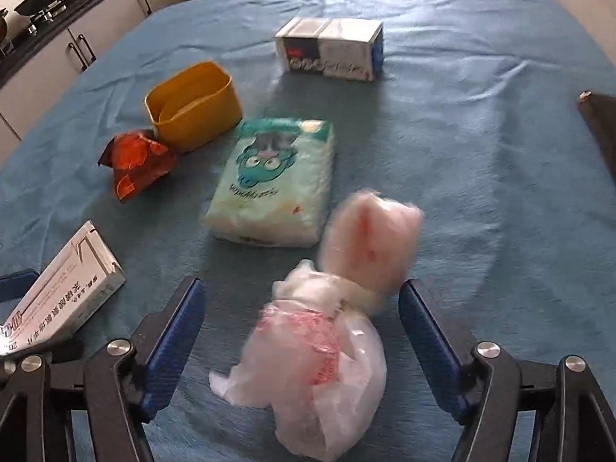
A gripper closing on the green wet-wipe pack located at (274, 179) needs an opening of about 6 centimetres.
The green wet-wipe pack located at (274, 179) lies at roughly 16 centimetres from the camera.
